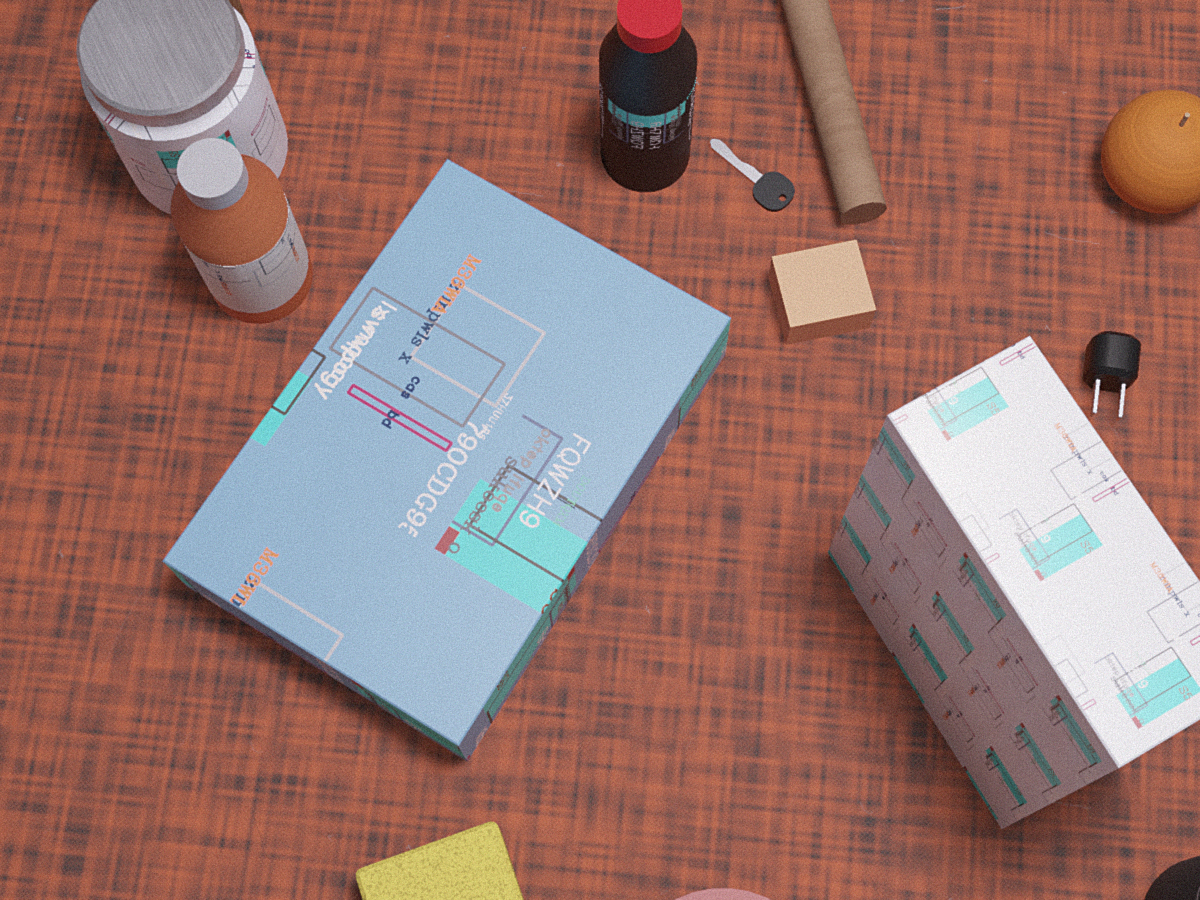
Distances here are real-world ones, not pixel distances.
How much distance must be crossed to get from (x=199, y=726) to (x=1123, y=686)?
439 millimetres

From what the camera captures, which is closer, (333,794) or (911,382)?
(333,794)

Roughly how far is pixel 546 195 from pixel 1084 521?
1.251ft

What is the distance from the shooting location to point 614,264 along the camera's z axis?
87.9 cm

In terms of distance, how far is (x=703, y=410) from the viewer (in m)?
0.910

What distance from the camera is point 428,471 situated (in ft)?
2.779

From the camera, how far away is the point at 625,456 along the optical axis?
848mm

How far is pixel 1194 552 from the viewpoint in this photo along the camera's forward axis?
884 millimetres

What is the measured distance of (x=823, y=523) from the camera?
89.1 centimetres

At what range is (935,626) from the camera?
30.46 inches

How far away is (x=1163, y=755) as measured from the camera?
854mm

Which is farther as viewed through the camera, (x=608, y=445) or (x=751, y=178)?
(x=751, y=178)

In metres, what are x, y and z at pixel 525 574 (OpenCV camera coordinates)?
(-0.035, 0.058, 0.831)

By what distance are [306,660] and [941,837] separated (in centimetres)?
31.4

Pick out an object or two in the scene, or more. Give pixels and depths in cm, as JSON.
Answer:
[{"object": "bottle", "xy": [647, 95], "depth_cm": 85.2}, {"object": "block", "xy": [821, 292], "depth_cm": 90.2}]

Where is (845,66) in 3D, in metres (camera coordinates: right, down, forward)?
(0.130, -0.202, 0.947)

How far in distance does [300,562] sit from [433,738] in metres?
0.105
